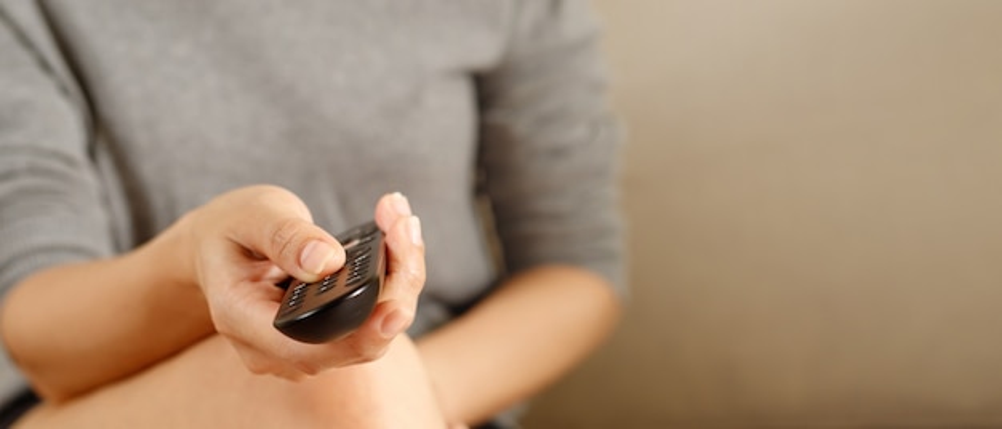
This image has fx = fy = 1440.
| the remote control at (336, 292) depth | 68 centimeters |
